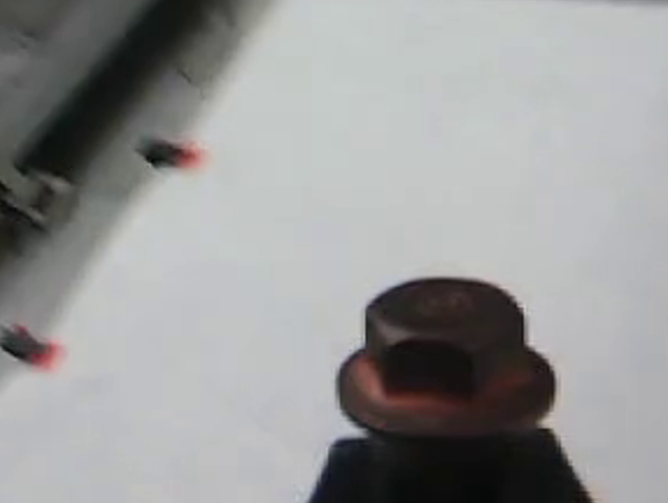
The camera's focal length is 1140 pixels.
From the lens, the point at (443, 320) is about 4 inches away.
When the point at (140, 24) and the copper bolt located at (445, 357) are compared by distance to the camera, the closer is the copper bolt located at (445, 357).
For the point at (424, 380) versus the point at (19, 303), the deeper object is the point at (19, 303).
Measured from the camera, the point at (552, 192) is 22 inches away.
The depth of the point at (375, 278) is 24 inches.
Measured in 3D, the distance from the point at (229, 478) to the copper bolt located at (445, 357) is 20 inches.
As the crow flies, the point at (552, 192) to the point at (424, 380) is 18 inches.
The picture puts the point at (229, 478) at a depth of 23 inches.
